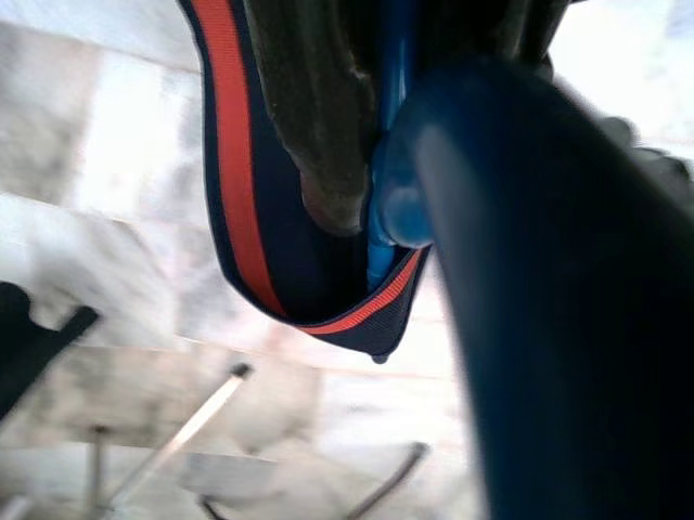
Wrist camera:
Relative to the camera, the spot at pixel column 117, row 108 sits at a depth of 754 mm.
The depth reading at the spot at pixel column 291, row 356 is 929 mm.
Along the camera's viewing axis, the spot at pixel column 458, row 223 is 74 mm out.
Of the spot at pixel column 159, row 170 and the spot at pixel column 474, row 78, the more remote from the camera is the spot at pixel column 159, row 170.
